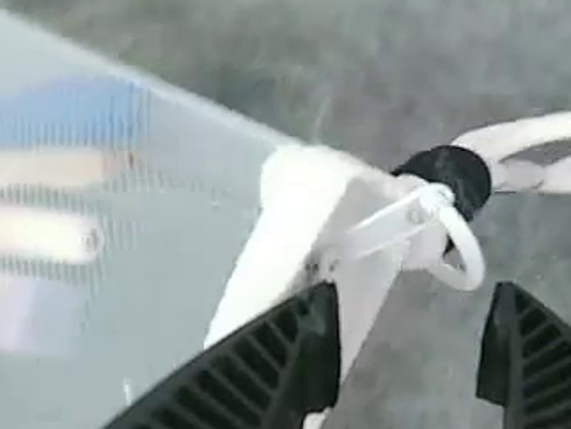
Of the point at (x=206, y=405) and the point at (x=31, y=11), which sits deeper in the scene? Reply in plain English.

Checking the point at (x=206, y=405) against the point at (x=31, y=11), the farther from the camera turns out to be the point at (x=31, y=11).

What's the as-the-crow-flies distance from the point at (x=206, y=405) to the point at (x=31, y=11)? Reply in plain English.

Measured point to point, the point at (x=206, y=405) and the point at (x=31, y=11) are 20.4 cm apart.

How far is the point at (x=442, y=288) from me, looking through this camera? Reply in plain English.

Seen from the camera, the point at (x=442, y=288) lies at a depth of 24.0 cm.

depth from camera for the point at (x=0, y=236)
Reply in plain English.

Looking through the camera, the point at (x=0, y=236) is about 24.3 cm away.

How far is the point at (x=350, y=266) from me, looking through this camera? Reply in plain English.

The point at (x=350, y=266) has a depth from the camera of 15.2 cm.

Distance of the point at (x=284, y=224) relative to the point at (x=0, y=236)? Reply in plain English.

Going straight from the point at (x=0, y=236) to the point at (x=284, y=224) covers 12.3 cm.

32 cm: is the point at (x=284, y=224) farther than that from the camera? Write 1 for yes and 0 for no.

0

